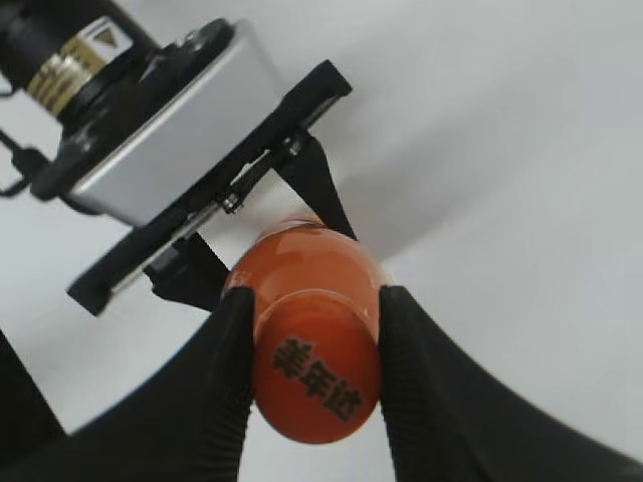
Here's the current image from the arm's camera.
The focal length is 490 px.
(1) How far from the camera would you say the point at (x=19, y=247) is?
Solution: 33.4 centimetres
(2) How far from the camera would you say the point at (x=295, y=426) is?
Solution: 10.6 centimetres
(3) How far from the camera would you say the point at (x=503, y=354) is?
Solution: 34.2 centimetres
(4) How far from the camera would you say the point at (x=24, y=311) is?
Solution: 33.5 centimetres
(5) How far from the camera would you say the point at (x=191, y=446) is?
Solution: 6.3 centimetres
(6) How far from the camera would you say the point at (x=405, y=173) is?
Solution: 33.7 centimetres
